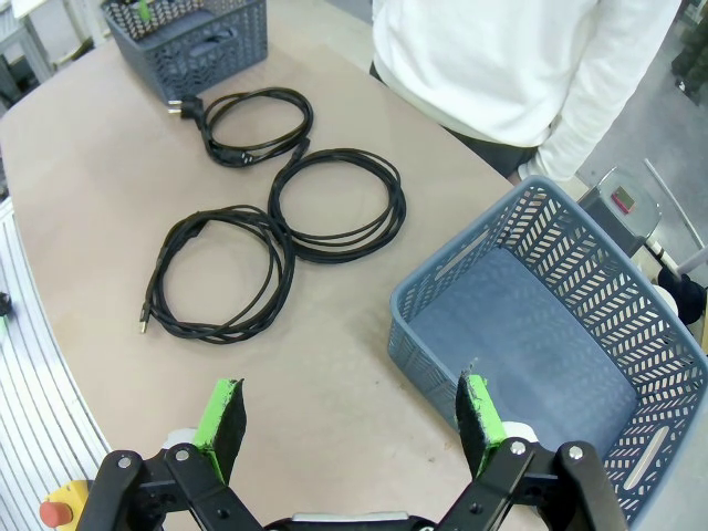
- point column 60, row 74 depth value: 61.1cm
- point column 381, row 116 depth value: 56.0cm
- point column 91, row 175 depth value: 49.8cm
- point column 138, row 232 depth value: 46.1cm
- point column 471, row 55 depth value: 45.7cm
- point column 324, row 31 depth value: 213.8cm
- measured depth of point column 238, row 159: 48.0cm
